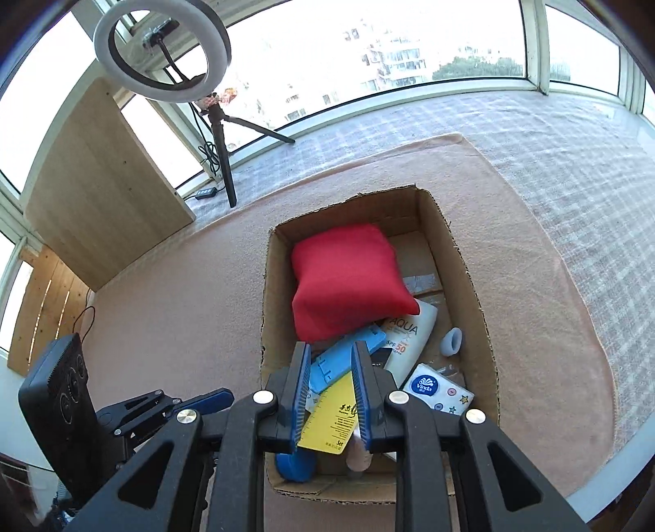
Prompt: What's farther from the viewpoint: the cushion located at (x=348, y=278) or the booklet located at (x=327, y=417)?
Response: cushion

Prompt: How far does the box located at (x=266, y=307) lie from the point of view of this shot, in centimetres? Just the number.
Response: 22

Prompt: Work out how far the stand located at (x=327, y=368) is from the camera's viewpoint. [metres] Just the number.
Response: 0.20

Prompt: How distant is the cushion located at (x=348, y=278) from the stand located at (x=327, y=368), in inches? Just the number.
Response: 3

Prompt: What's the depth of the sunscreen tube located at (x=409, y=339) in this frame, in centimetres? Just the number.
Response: 20

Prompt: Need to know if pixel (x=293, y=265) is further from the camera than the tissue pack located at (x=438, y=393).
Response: yep

